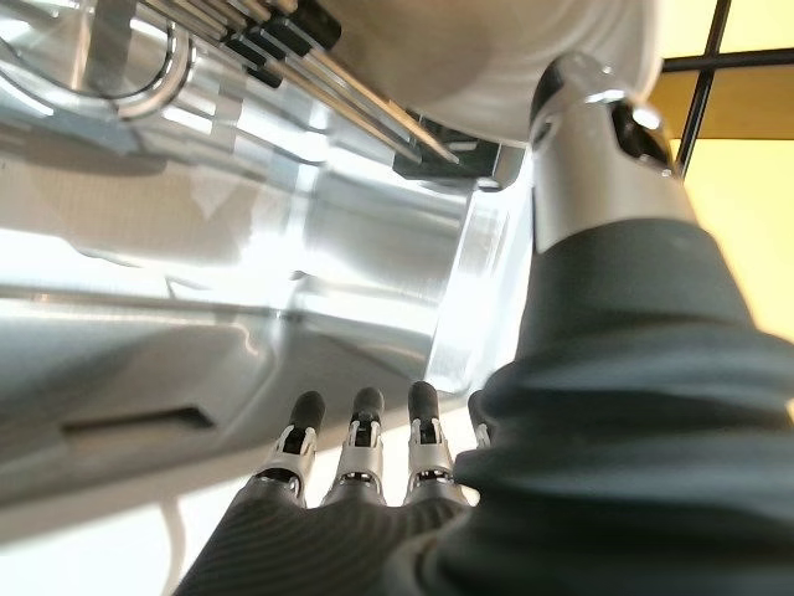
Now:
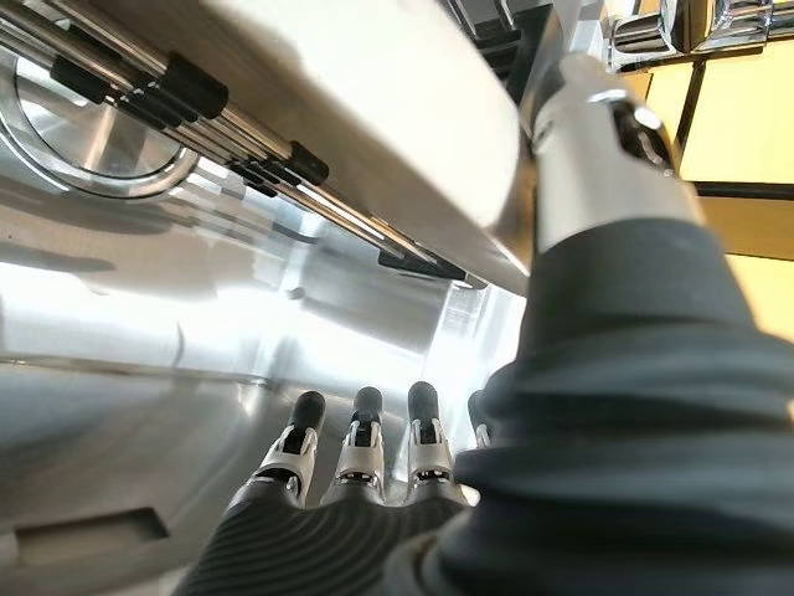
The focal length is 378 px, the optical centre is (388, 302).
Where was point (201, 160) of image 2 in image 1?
[190, 75]
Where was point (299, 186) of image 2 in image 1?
[307, 59]
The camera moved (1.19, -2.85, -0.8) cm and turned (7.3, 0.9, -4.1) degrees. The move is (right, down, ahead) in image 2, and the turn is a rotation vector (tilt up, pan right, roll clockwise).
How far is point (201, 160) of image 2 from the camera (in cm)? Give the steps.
In image 1: (190, 75)
Lens distortion: small
Without the rotation = (190, 75) rotated by (-7.3, -0.9, 4.1) degrees = (210, 122)
Shift in y = 122 - 160 = -38 px
Pixels from centre = 122 - 302 = -180 px
Depth = (focal length * move down - pixels from centre * move ahead) / shift = (378 * (-2.85) - (-180) * (-0.8)) / (-38) = (-1077.3 - 144) / (-38) = -1221.3 / (-38) = 32.1 cm
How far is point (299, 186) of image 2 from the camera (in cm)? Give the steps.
In image 1: (307, 59)
Lens distortion: small
Without the rotation = (307, 59) rotated by (-7.3, -0.9, 4.1) degrees = (321, 117)
Shift in y = 117 - 186 = -69 px
Pixels from centre = 117 - 302 = -185 px
Depth = (focal length * move down - pixels from centre * move ahead) / shift = (378 * (-2.85) - (-185) * (-0.8)) / (-69) = (-1077.3 - 148) / (-69) = -1225.3 / (-69) = 17.8 cm
